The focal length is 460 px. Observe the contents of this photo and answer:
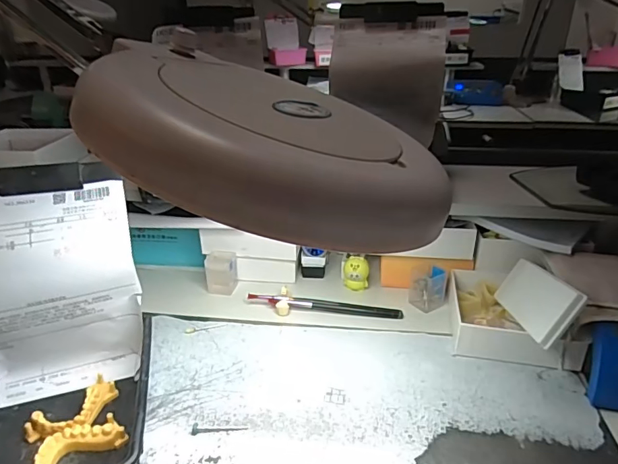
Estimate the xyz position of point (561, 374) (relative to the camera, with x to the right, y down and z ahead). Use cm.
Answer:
(25.7, 14.5, 46.4)

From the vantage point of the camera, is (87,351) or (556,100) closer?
(87,351)

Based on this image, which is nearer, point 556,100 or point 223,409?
point 223,409

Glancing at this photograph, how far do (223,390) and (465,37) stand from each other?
79.76 inches

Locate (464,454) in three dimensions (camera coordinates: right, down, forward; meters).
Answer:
(0.129, 0.185, 0.381)

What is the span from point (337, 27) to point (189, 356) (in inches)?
18.59

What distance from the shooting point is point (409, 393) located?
0.44 m

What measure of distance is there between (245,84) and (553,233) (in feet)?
1.44

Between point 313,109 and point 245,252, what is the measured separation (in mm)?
367

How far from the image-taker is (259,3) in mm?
2057

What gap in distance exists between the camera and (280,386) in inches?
17.84

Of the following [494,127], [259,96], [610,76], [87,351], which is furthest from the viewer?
[610,76]

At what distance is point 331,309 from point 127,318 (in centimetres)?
23.9

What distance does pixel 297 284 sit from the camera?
63.7cm

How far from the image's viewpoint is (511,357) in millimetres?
469

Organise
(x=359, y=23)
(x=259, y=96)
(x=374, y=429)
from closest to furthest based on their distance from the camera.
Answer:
(x=259, y=96) → (x=374, y=429) → (x=359, y=23)

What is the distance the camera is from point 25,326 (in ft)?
1.39

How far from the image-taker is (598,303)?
440 millimetres

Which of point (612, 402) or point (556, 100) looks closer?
point (612, 402)

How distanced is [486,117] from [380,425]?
5.089 feet

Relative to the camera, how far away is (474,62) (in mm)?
1987

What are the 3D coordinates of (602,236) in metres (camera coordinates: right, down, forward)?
(0.373, 0.006, 0.581)

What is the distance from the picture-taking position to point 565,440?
0.39 metres
